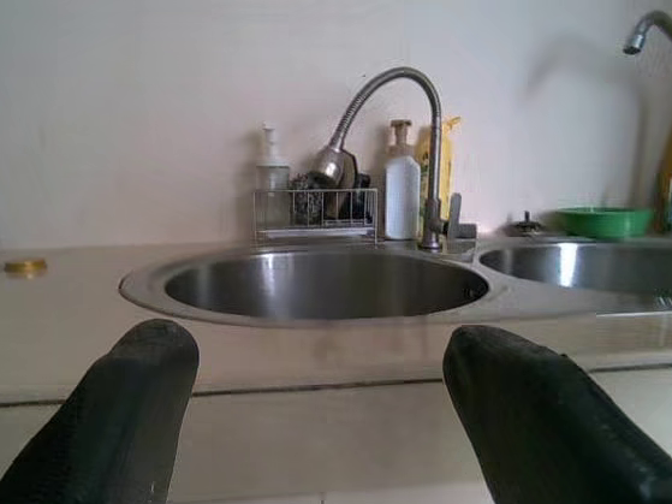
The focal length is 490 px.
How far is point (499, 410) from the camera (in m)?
0.082
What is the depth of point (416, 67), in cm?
79.5
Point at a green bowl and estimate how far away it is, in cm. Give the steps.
Position in the image: (596, 223)
Edge pixels: (603, 239), (604, 209)
Span in pixels = √((604 − 603)² + (239 − 209)²) = 30 px
Physical span ≈ 4.9 cm
Depth = focal length × physical span / span in pixels = 490 × 4.9 / 30 = 80.0 cm
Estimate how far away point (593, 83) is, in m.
0.837
